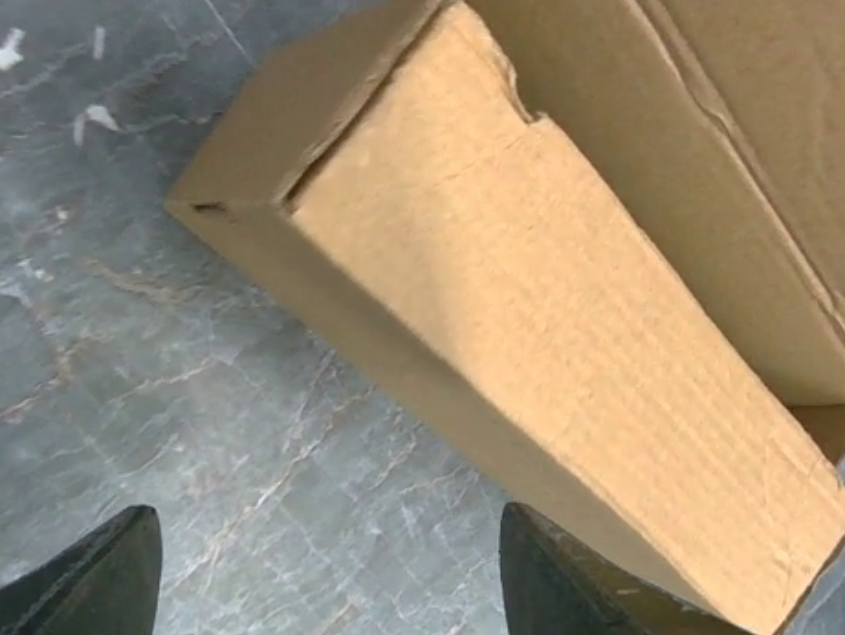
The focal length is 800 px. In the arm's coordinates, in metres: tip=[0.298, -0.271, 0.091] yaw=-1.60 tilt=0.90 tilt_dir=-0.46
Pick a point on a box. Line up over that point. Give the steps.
Box: at (688, 178)
Where the gripper would land: (192, 464)
Gap right in the image ≈ 0.093 m
Gap up in the image ≈ 0.071 m
Image right, in the arm's axes = (cos(yaw), sin(yaw)) = (cos(-1.60), sin(-1.60)) = (-0.029, -1.000)
Image up, in the arm's axes = (-sin(yaw), cos(yaw)) = (1.000, -0.029)
Move = gap right × image right + gap up × image up = 0.093 × (-0.029, -1.000) + 0.071 × (1.000, -0.029) = (0.068, -0.095) m
New position = tip + move = (0.298, -0.271) + (0.068, -0.095) = (0.366, -0.366) m
Distance to move = √(0.068² + (-0.095)²) = 0.117 m
Lined up before moving (within 0.02 m)? 0.117 ≥ 0.02, so no
